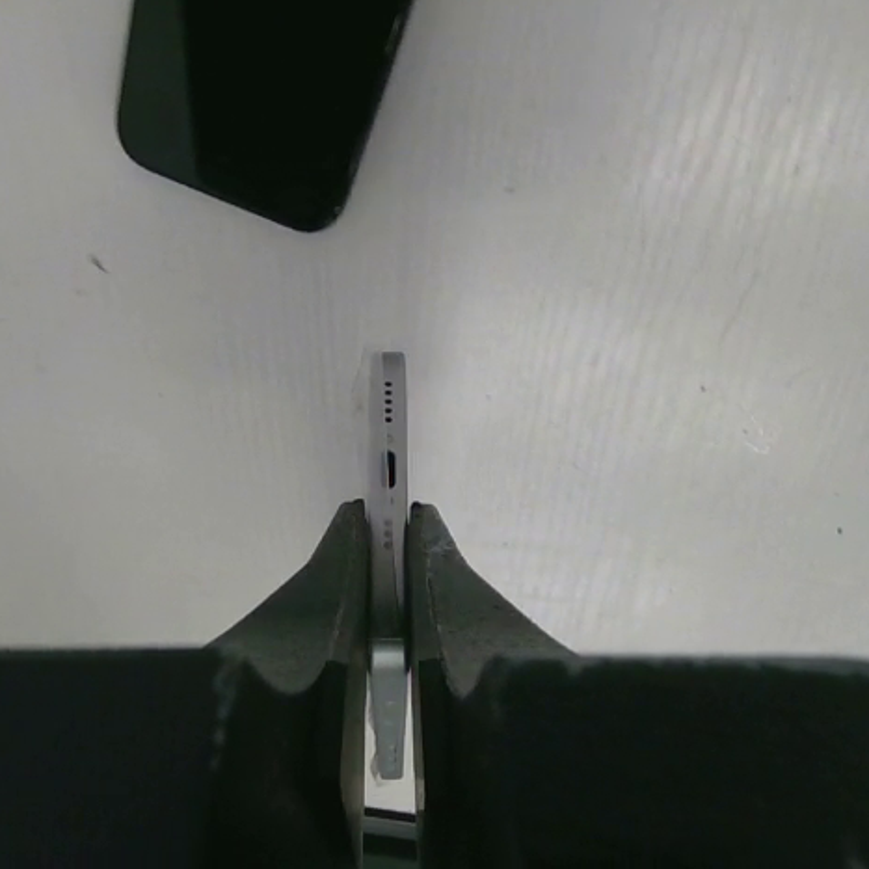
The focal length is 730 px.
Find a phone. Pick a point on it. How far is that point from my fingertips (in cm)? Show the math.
Where the fingertips would meet: pixel (393, 518), depth ≈ 14.9 cm
Phone: pixel (254, 73), depth ≈ 20.3 cm
Forward = object depth - fingertip depth = 20.3 - 14.9 = 5.4 cm
Right of the fingertips ≈ -4.0 cm
Down from the fingertips ≈ -11.8 cm
Total distance = √(forward² + right² + down²) = √(5.4² + (-4.0)² + (-11.8)²) = 13.6 cm
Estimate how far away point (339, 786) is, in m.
0.061
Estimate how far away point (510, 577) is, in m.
0.289
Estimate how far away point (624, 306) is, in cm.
22.9
